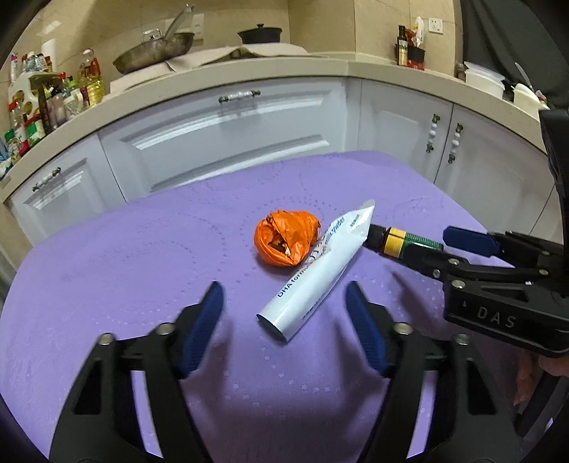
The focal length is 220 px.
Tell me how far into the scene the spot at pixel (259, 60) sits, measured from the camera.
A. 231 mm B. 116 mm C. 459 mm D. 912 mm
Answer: C. 459 mm
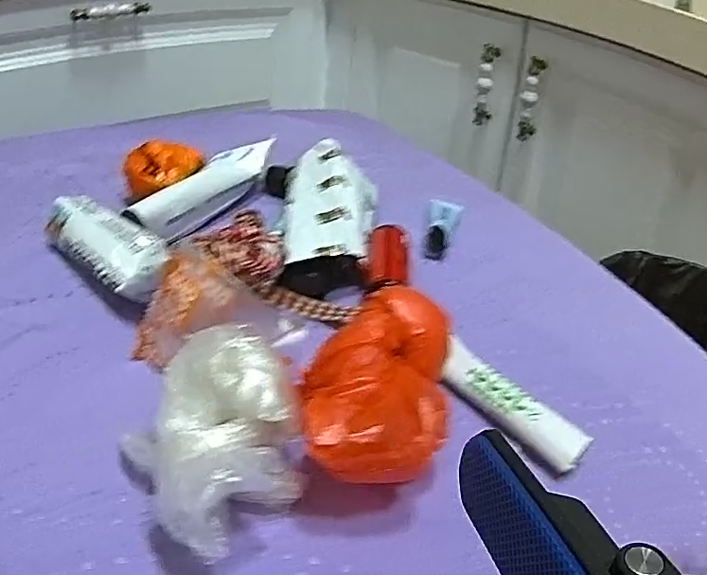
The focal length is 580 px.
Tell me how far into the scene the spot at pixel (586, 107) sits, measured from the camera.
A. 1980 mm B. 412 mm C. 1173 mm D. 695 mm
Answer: D. 695 mm
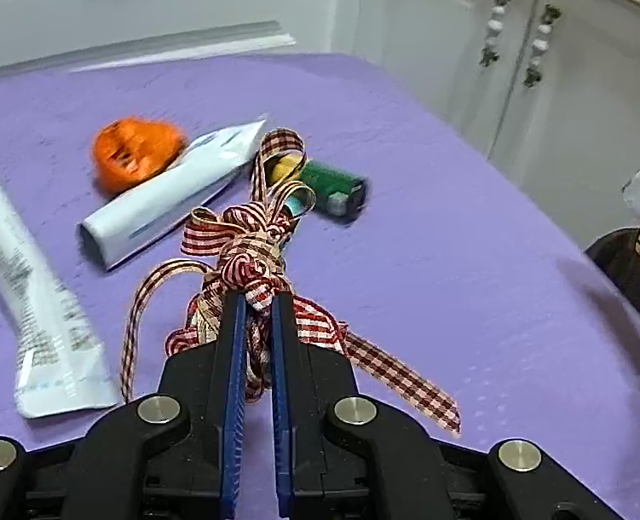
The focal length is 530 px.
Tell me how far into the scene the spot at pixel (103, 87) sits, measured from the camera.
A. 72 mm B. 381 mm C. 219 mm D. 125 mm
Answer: B. 381 mm
